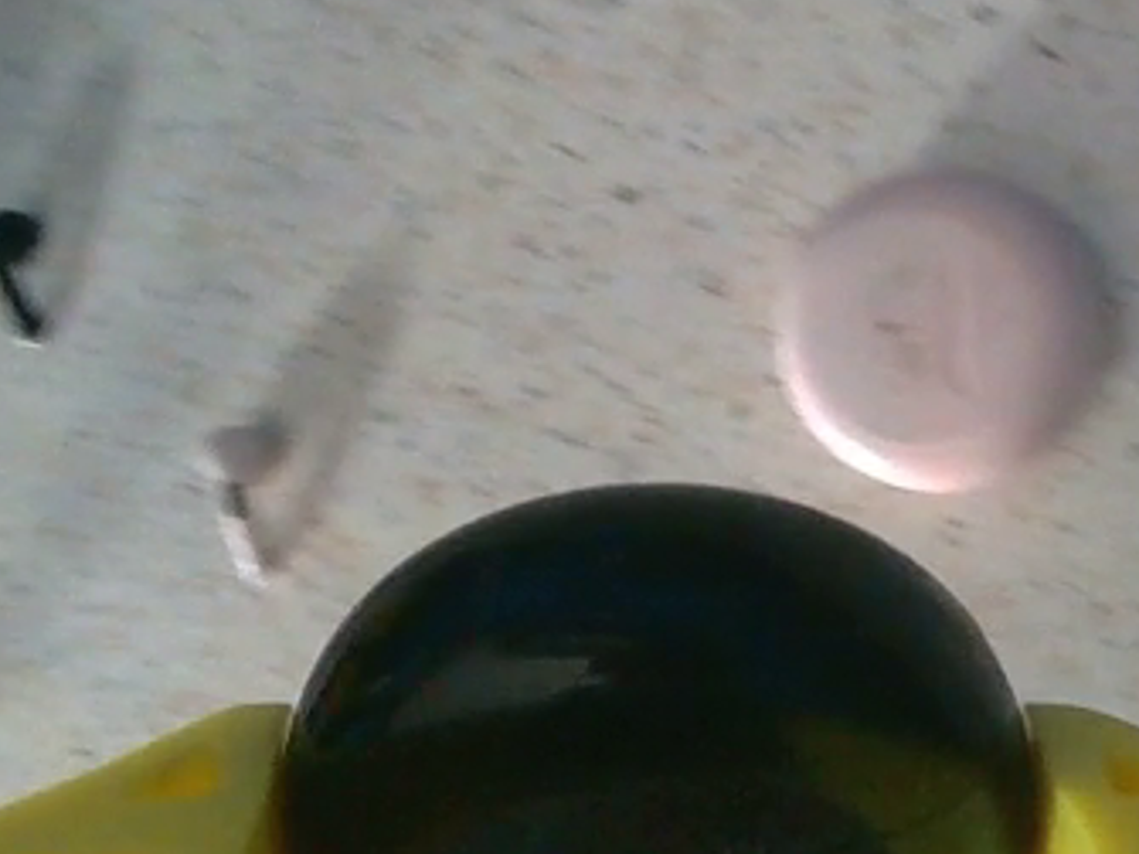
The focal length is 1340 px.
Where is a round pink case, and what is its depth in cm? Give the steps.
Pixel: (946, 324)
Opposite edges: (824, 444), (1060, 208)
Size in pixels = √((1060 - 824)² + (444 - 208)²) = 334 px
True size ≈ 5.0 cm
Distance from the camera = focal length · true size / size in pixels = 1340 · 5.0 / 334 = 20.1 cm
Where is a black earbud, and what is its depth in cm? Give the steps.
Pixel: (11, 270)
Opposite edges: (9, 208), (14, 330)
Size in pixels = √((14 - 9)² + (330 - 208)²) = 122 px
True size ≈ 3.0 cm
Distance from the camera = focal length · true size / size in pixels = 1340 · 3.0 / 122 = 33.0 cm
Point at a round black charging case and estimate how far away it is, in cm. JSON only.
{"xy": [657, 774], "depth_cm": 7.3}
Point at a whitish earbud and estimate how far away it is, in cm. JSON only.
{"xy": [249, 484], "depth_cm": 27.9}
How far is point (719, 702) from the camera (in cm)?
7.2
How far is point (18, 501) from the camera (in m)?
0.323
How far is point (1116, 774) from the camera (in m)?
0.079
